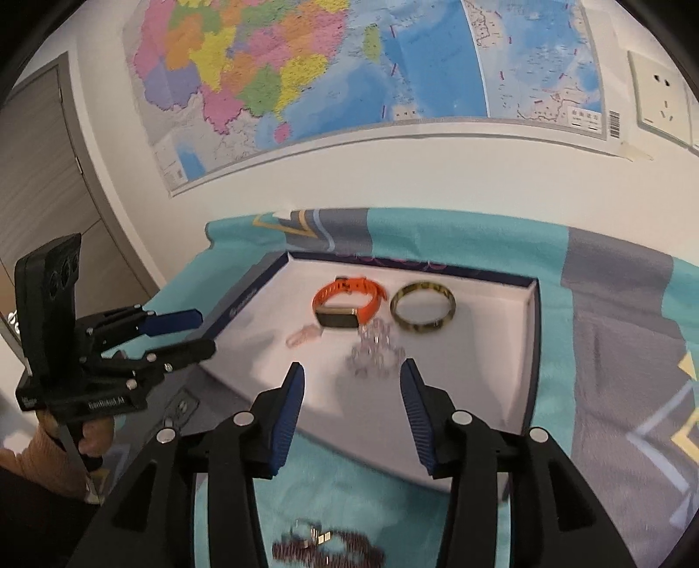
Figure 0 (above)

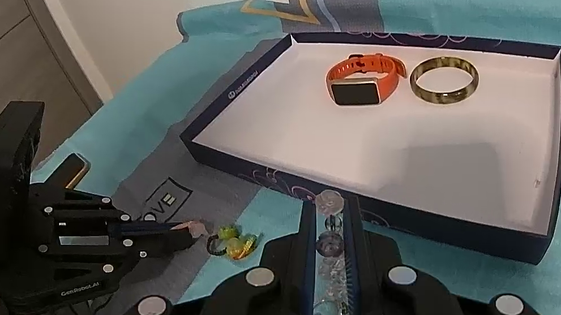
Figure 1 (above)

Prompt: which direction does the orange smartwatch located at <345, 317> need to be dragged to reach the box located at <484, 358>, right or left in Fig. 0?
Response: right

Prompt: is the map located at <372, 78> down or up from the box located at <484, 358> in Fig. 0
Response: up

